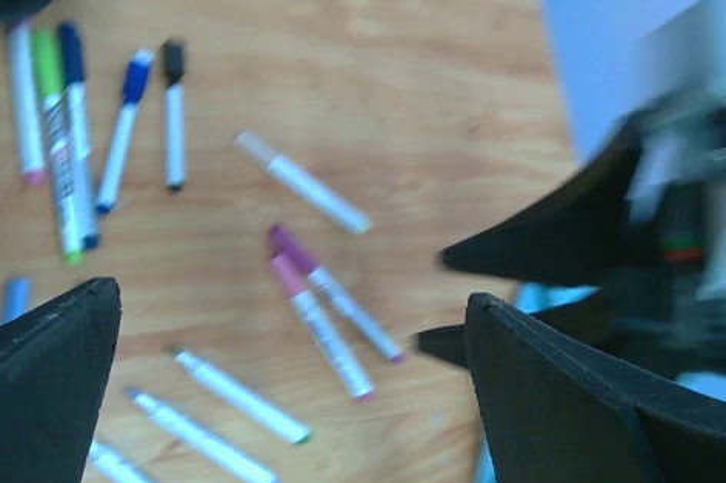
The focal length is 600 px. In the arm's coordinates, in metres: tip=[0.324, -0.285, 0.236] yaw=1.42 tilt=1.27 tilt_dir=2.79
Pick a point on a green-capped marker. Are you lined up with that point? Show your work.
Green-capped marker: at (45, 48)
Going straight down, the gripper lands at: (73, 372)
Gap right in the picture ~ -0.046 m
Gap up in the picture ~ 0.185 m
Picture right, in the arm's axes = (cos(yaw), sin(yaw)) = (cos(1.42), sin(1.42)) = (0.150, 0.989)
Picture up, in the arm's axes = (-sin(yaw), cos(yaw)) = (-0.989, 0.150)
Move = gap right * picture right + gap up * picture up = -0.046 * (0.150, 0.989) + 0.185 * (-0.989, 0.150) = (-0.190, -0.018) m
Target = tip + move = (0.324, -0.285) + (-0.190, -0.018) = (0.134, -0.303) m
Distance to move = sqrt((-0.190)**2 + (-0.018)**2) = 0.191 m
Lined up (within 0.02 m)? 0.191 >= 0.02, so no
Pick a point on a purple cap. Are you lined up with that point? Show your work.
Purple cap: at (285, 240)
Going straight down, the gripper lands at: (73, 372)
Gap right in the picture ~ 0.127 m
Gap up in the picture ~ 0.098 m
Picture right, in the arm's axes = (cos(yaw), sin(yaw)) = (cos(1.42), sin(1.42)) = (0.150, 0.989)
Picture up, in the arm's axes = (-sin(yaw), cos(yaw)) = (-0.989, 0.150)
Move = gap right * picture right + gap up * picture up = 0.127 * (0.150, 0.989) + 0.098 * (-0.989, 0.150) = (-0.078, 0.140) m
Target = tip + move = (0.324, -0.285) + (-0.078, 0.140) = (0.246, -0.145) m
Distance to move = sqrt((-0.078)**2 + 0.140**2) = 0.160 m
Lined up (within 0.02 m)? 0.160 >= 0.02, so no
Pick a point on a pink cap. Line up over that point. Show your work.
Pink cap: at (288, 276)
Going straight down, the gripper lands at: (73, 372)
Gap right in the picture ~ 0.131 m
Gap up in the picture ~ 0.074 m
Picture right, in the arm's axes = (cos(yaw), sin(yaw)) = (cos(1.42), sin(1.42)) = (0.150, 0.989)
Picture up, in the arm's axes = (-sin(yaw), cos(yaw)) = (-0.989, 0.150)
Move = gap right * picture right + gap up * picture up = 0.131 * (0.150, 0.989) + 0.074 * (-0.989, 0.150) = (-0.054, 0.141) m
Target = tip + move = (0.324, -0.285) + (-0.054, 0.141) = (0.270, -0.144) m
Distance to move = sqrt((-0.054)**2 + 0.141**2) = 0.151 m
Lined up before moving (within 0.02 m)? 0.151 >= 0.02, so no
